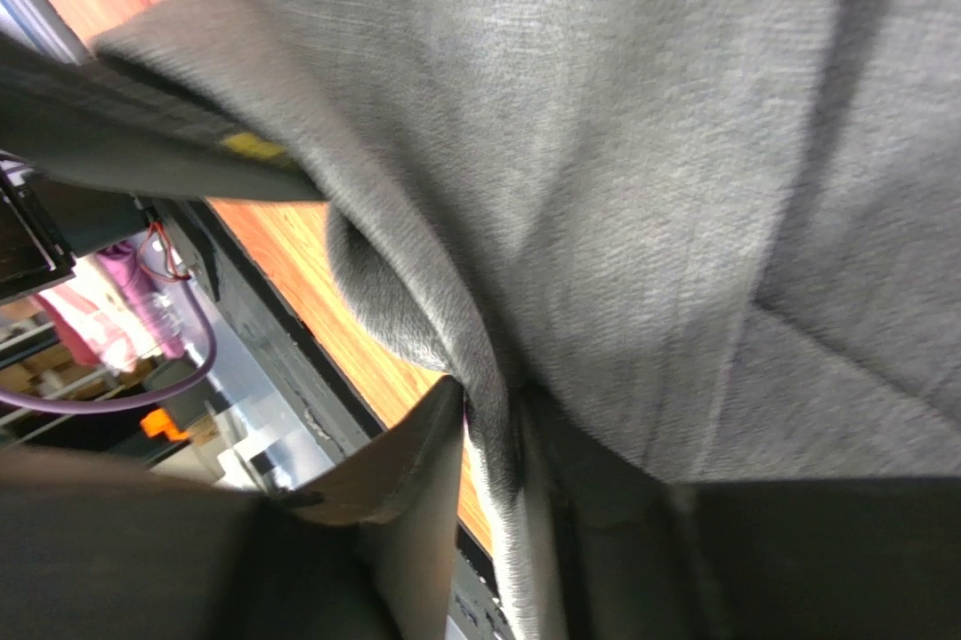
Under 4.7 centimetres from my fingertips to the cloth @ x=700, y=210?
[A] Yes
[B] No
Answer:
B
